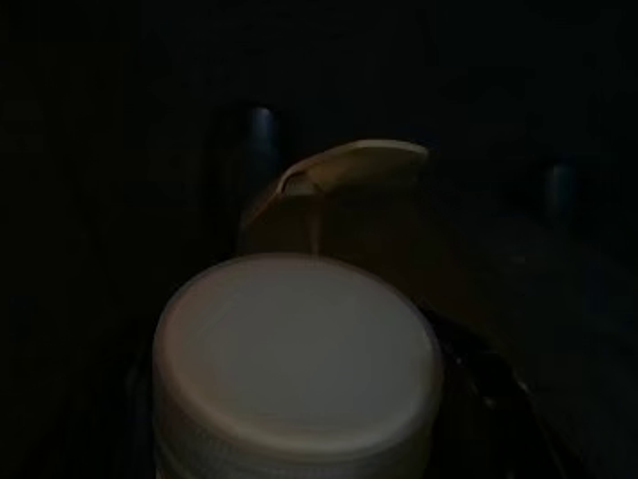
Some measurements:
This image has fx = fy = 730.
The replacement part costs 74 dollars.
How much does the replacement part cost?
74 dollars
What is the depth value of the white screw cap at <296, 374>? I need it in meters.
about 0.084m
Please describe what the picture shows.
A white round lid with a ridged side fills the lower part of a very dark scene, with a tan, flap-like shape behind it and a couple of faint bluish shapes in the background.
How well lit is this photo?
The photo is very dark, and most of the background is lost in shadow.
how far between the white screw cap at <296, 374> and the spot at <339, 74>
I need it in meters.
about 0.593m
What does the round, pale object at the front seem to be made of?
It seems to be made of plastic.
